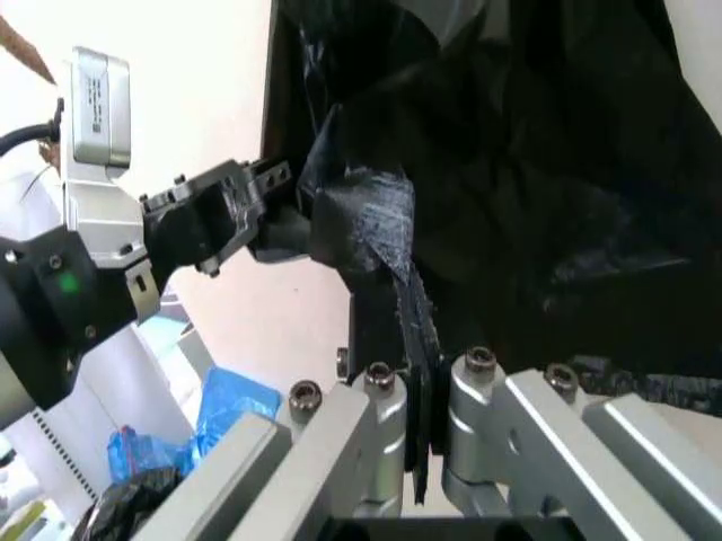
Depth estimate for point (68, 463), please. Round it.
about 100 cm
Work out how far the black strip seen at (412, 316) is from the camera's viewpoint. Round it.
about 12 cm
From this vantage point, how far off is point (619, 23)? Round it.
about 22 cm
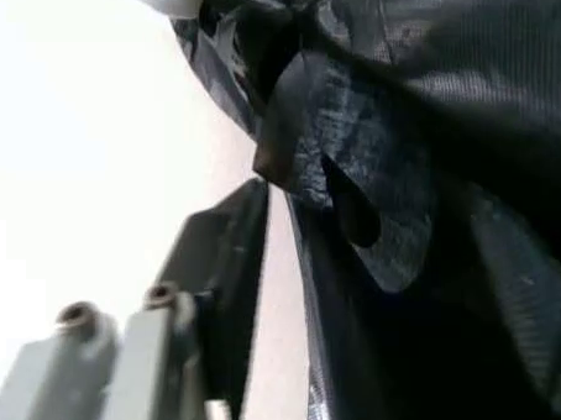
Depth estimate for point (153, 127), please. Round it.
about 19 cm
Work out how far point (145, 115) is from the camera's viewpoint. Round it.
about 19 cm
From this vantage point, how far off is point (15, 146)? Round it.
about 23 cm
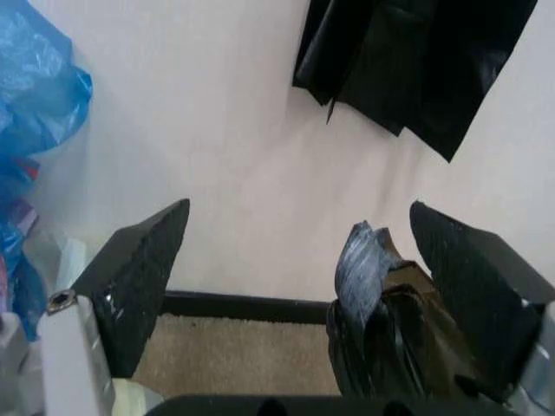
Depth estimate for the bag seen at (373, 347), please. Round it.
about 31 cm
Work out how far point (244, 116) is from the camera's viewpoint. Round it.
about 44 cm
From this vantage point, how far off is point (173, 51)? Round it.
about 38 cm
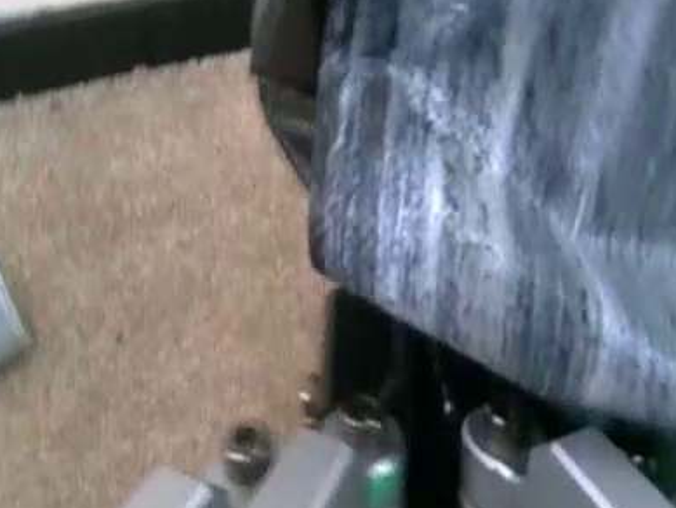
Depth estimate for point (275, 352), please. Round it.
about 35 cm
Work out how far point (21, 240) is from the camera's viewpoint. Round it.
about 39 cm
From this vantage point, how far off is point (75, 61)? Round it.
about 46 cm
